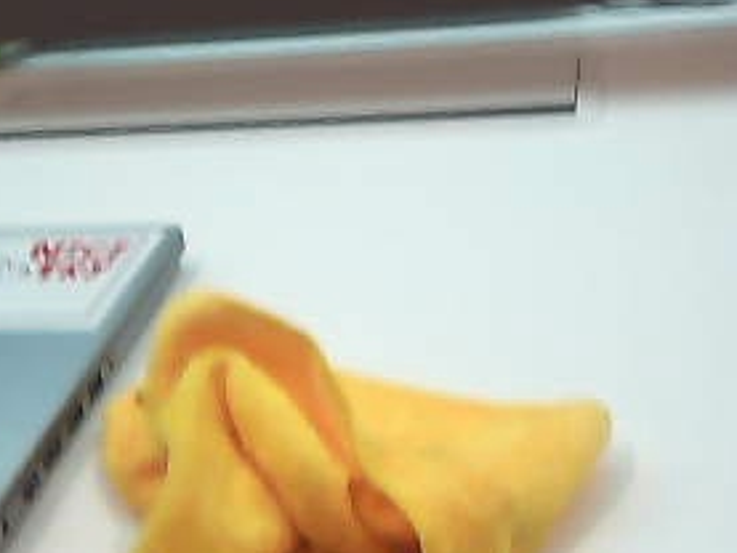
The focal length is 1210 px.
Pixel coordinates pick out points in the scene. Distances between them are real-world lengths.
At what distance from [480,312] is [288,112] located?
0.875ft

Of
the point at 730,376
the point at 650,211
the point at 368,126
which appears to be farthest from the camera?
the point at 368,126

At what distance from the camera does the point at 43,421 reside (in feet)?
1.394

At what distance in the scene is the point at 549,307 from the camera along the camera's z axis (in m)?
0.496

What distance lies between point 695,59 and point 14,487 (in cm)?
48.4

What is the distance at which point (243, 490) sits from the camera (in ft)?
1.126

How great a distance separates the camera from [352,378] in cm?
45.5

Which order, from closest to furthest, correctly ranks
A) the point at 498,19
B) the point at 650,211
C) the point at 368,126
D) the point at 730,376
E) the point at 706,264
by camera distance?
the point at 730,376 < the point at 706,264 < the point at 650,211 < the point at 368,126 < the point at 498,19

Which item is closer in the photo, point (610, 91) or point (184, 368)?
point (184, 368)

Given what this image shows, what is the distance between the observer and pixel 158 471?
1.312 ft

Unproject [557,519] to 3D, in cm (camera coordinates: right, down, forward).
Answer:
(5.9, 7.6, 38.2)

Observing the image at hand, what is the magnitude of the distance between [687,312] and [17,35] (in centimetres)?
55.4

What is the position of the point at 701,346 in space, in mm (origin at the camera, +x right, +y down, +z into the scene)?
(124, 26, 459)

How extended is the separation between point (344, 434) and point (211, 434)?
39 millimetres

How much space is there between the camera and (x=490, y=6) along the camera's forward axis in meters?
0.775

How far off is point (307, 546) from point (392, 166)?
31.8cm

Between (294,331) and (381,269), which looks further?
(381,269)

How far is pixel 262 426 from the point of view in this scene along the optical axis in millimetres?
352

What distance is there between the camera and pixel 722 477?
0.392 m

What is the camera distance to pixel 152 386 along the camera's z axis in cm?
37.9

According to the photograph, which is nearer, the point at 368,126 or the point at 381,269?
the point at 381,269

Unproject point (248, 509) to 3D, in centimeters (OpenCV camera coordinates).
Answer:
(-3.4, 6.6, 33.9)

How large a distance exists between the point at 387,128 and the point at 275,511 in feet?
1.209
